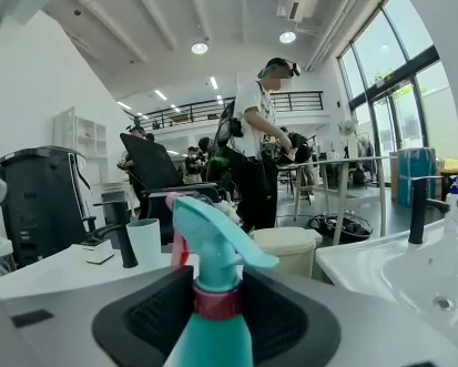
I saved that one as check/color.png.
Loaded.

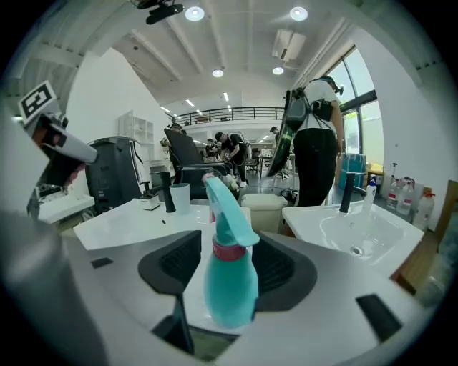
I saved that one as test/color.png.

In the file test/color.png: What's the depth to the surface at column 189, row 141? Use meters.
About 1.06 metres

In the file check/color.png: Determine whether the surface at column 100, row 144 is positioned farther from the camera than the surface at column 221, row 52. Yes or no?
No

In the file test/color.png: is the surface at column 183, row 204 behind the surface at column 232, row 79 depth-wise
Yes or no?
No

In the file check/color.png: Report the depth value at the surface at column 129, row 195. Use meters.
About 2.87 metres

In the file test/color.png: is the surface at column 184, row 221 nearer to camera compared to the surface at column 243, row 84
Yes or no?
Yes

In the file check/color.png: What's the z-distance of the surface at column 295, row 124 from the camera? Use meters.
About 5.40 metres

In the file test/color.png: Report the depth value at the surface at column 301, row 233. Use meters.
About 0.28 metres

